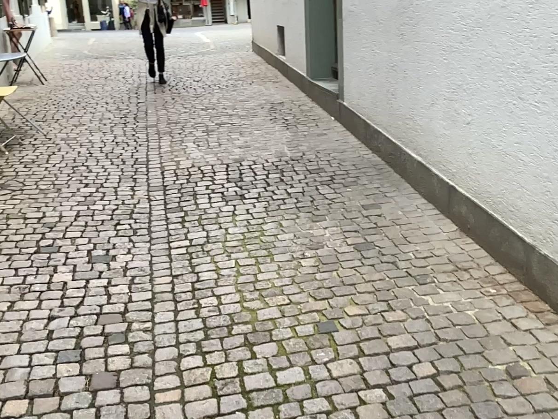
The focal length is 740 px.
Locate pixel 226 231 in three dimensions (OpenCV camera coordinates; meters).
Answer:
(-0.29, 0.12, 4.03)

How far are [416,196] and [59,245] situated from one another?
6.80 feet

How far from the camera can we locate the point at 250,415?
7.76 feet

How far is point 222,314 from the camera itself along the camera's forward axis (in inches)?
121

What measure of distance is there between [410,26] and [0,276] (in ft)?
8.81

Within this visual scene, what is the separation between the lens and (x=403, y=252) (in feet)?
11.8

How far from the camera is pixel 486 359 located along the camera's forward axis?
2.56 metres

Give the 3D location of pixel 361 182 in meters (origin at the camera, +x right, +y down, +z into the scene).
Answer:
(0.54, -0.17, 4.78)

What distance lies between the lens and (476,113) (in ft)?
11.7

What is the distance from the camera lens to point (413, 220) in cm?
403

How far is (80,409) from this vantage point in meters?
2.45

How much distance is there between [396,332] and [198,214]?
6.04 feet

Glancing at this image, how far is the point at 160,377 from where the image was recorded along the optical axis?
2627 mm

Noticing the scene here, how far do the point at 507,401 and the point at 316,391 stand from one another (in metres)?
0.62

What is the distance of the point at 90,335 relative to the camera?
2.95 metres

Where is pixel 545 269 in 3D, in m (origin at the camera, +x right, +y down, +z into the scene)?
(1.07, 0.24, 2.94)
